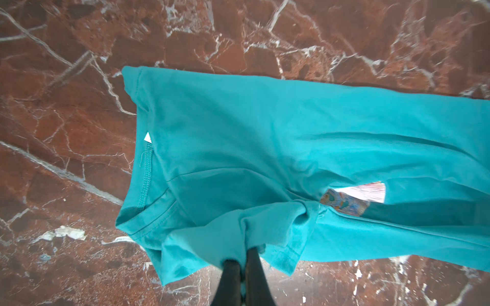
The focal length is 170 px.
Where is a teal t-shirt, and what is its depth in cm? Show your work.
Position in the image: (257, 141)
Opposite edges: (302, 259), (309, 82)
Size in pixels = √((309 − 302)² + (259 − 82)²) = 177 px
Actual size ≈ 20.7 cm
Distance from the camera = focal length × actual size ÷ size in pixels = 170 × 20.7 ÷ 177 = 19.9 cm
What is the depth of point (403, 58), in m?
0.228
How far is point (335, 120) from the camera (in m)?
0.217
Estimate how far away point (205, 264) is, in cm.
19.2
